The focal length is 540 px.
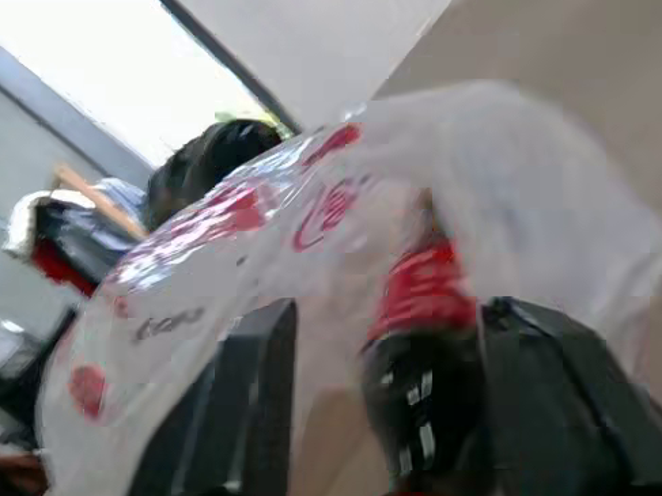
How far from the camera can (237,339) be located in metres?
0.08

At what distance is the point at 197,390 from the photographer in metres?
0.07

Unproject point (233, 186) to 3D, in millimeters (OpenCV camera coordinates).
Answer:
(-45, -28, 248)

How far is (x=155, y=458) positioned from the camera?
0.07 meters

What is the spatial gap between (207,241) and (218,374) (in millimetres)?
147

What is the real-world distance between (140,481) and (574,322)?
0.214 ft

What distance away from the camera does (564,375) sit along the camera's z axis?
0.229 feet

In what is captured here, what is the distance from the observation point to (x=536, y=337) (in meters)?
0.08

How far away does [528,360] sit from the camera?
0.08 m

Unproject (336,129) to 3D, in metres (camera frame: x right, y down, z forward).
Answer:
(0.002, -0.047, 0.215)

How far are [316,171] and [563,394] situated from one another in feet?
0.47

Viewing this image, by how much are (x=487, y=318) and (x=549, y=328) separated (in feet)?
0.09

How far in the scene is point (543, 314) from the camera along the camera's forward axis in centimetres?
8.6

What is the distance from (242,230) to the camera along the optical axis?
20.5 cm

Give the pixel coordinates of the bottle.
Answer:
(420, 344)
